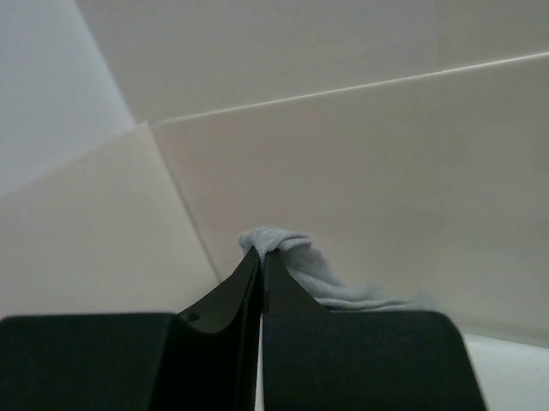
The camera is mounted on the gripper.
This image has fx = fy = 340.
Question: What is the depth value of the surface at x=113, y=273?
(a) 80.7 cm
(b) 147.0 cm
(c) 44.4 cm
Answer: a

Question: Taking depth into account, what's the distance between the surface at x=159, y=298 and the surface at x=29, y=257?
(a) 17.7 cm
(b) 35.8 cm
Answer: b

Question: I want to know how far the surface at x=57, y=175 is from the camera.
(a) 152.3 cm
(b) 102.6 cm
(c) 69.1 cm
(d) 226.1 cm
Answer: c

Question: What's the camera's distance to the surface at x=29, y=257?
(a) 37.6 cm
(b) 64.9 cm
Answer: b

Question: Who is nearer to the camera, the surface at x=410, y=285 or the surface at x=159, y=298?
(a) the surface at x=410, y=285
(b) the surface at x=159, y=298
Answer: a

